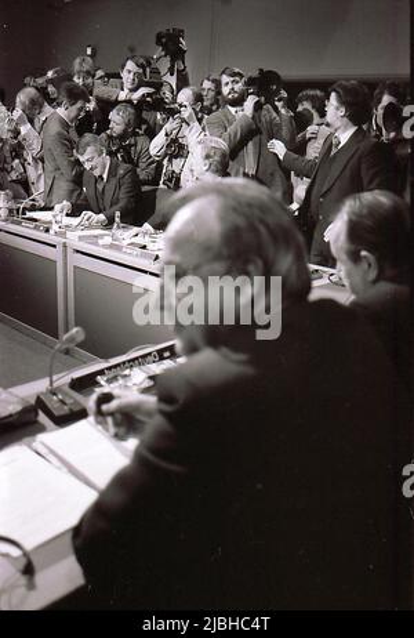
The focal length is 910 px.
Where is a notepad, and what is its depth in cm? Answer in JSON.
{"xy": [86, 452], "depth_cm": 205.5}
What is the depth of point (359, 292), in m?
2.182
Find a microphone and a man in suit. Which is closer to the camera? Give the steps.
Microphone: at (62, 397), depth ≈ 228.3 cm
Man in suit: at (251, 435), depth ≈ 172.2 cm
Compare the depths: 172.2 < 228.3
Closer: man in suit
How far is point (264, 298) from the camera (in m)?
1.849
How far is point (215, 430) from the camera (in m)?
1.677
